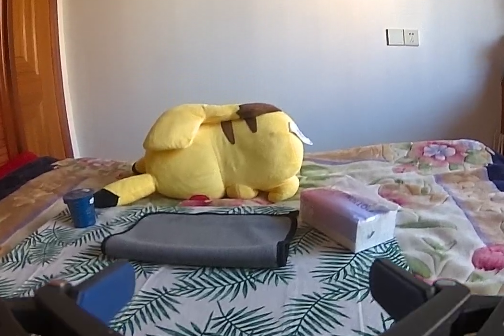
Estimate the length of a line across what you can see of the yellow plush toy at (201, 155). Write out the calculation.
True size ≈ 21.3 cm
Edge pixels: (200, 104), (203, 194)
Size in the image = √((203 − 200)² + (194 − 104)²) = 90 px
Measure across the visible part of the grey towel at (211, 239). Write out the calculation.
True size ≈ 30.0 cm
Edge pixels: (103, 241), (291, 239)
Size in the image = √((291 − 103)² + (241 − 239)²) = 188 px
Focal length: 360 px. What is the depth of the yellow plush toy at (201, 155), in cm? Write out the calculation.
Distance = focal length × true size / size in the image = 360 × 21.3 / 90 = 85.2 cm
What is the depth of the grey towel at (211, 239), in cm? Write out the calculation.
Distance = focal length × true size / size in the image = 360 × 30.0 / 188 = 57.4 cm
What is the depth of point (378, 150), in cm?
102.8
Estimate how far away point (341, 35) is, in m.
1.63
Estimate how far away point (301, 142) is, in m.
0.81
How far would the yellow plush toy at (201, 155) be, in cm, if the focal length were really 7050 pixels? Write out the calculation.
Distance = focal length × true size / size in the image = 7050 × 21.3 / 90 = 1668.5 cm
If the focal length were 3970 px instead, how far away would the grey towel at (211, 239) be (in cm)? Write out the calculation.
Distance = focal length × true size / size in the image = 3970 × 30.0 / 188 = 633.5 cm
